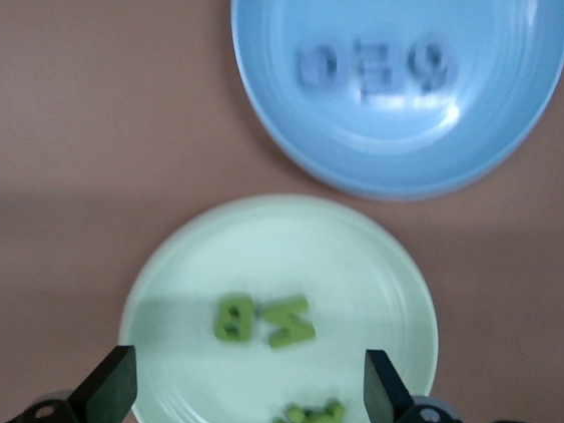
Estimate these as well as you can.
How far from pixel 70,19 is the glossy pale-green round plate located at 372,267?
8.9 in
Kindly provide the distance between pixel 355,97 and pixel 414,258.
4.2 in
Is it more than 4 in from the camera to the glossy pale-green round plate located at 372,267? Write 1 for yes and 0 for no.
1
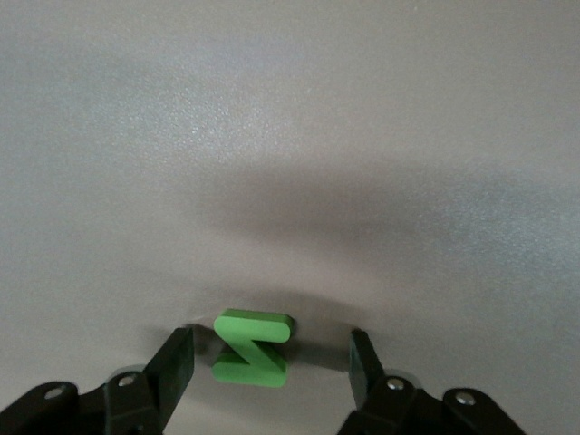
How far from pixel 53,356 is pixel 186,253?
3.1 in
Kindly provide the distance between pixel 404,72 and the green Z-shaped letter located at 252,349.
4.9 in
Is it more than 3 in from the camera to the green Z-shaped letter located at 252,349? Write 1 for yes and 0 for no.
1
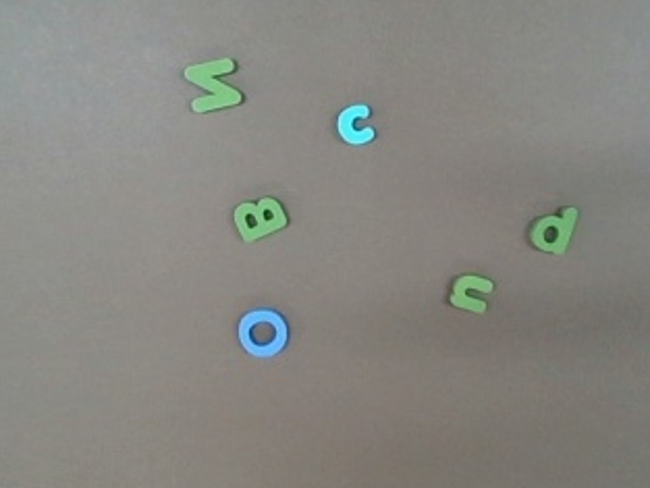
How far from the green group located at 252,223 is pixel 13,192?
6.2 in
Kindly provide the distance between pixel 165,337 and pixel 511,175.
10.2 in
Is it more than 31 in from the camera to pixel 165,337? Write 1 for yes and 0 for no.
0
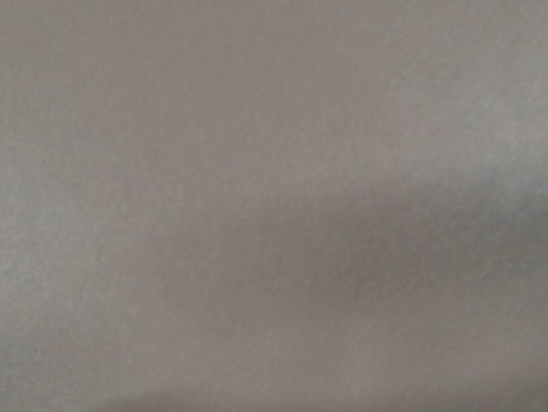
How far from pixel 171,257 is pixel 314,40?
2.8 in
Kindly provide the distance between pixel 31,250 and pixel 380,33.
4.4 in
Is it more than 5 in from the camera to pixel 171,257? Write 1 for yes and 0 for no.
1
